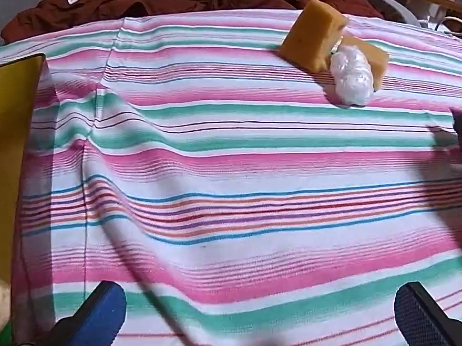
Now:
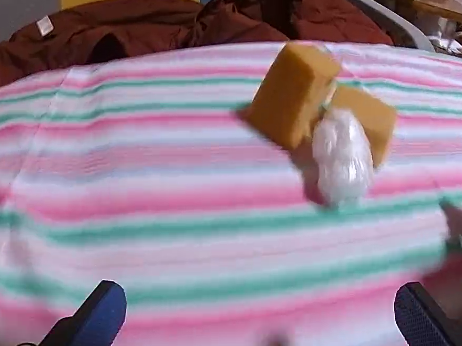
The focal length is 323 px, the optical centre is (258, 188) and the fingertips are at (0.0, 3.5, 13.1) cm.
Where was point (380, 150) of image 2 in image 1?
[377, 77]
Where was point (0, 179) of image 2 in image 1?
[87, 81]
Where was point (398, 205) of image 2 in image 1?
[394, 112]
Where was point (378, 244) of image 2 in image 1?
[381, 133]
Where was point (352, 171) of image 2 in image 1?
[360, 80]
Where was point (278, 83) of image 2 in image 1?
[304, 27]
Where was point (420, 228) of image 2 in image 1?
[412, 130]
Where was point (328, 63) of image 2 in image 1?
[340, 16]
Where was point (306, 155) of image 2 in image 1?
[325, 76]
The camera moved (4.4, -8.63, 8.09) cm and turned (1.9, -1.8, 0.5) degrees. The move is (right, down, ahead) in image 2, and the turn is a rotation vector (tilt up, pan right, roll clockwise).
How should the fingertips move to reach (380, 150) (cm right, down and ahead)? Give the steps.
Same point in image 1: (377, 77)
Lens distortion: too large to triangulate
Depth by eye ~ 25.4 cm
Right of the camera ~ 10.1 cm
Down from the camera ~ -3.1 cm
Offset = (right, down, depth) - fingertips = (10.1, -3.1, 25.4) - (0.0, 3.5, 13.1) = (10.1, -6.6, 12.3) cm
If I closed now, would that point be between the fingertips? no
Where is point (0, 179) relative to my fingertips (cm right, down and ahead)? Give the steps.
Same point in image 1: (87, 81)
Lens distortion: too large to triangulate
Depth by eye ~ 19.2 cm
Right of the camera ~ -20.1 cm
Down from the camera ~ -0.7 cm
Offset = (right, down, depth) - fingertips = (-20.1, -0.7, 19.2) - (0.0, 3.5, 13.1) = (-20.1, -4.2, 6.1) cm
If I closed now, would that point be between the fingertips? no
